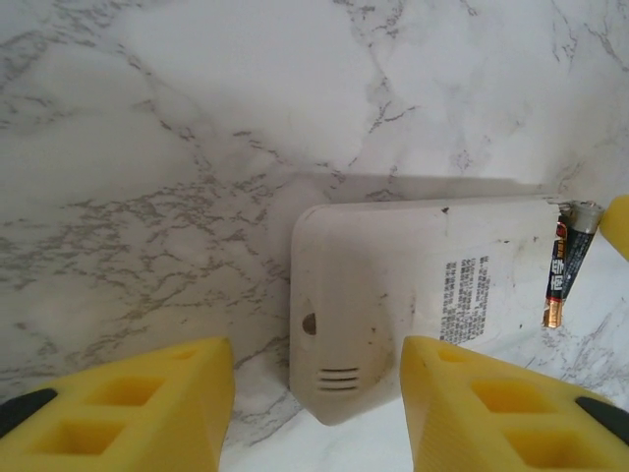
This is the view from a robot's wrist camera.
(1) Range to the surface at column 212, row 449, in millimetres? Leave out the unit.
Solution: 81
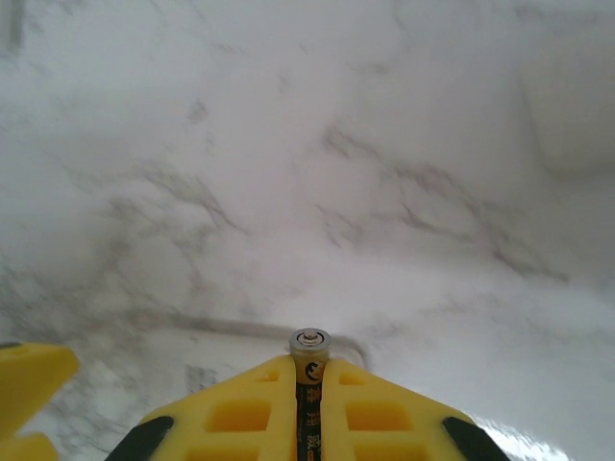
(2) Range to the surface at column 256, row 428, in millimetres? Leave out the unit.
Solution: 71
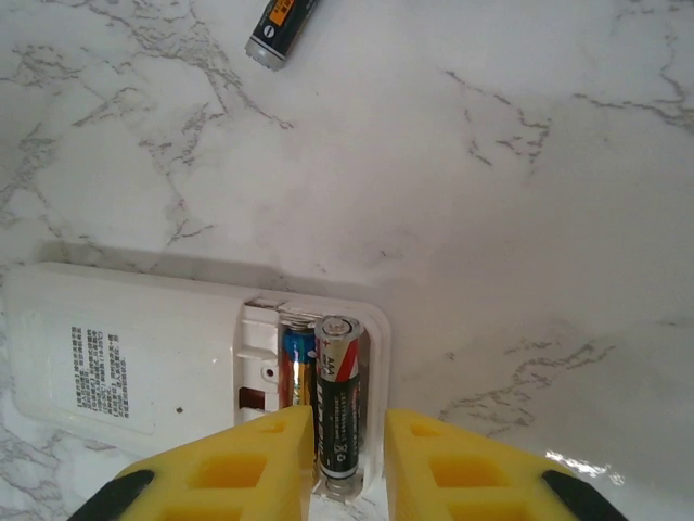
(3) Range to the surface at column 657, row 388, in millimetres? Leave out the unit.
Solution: 92
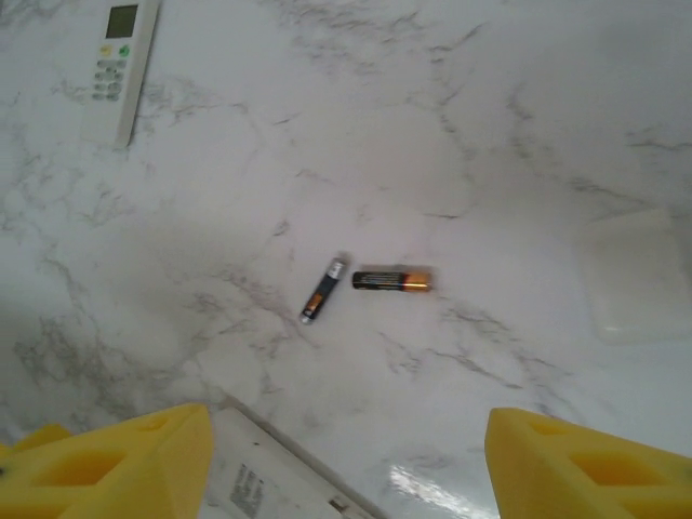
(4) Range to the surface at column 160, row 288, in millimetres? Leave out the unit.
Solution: 324
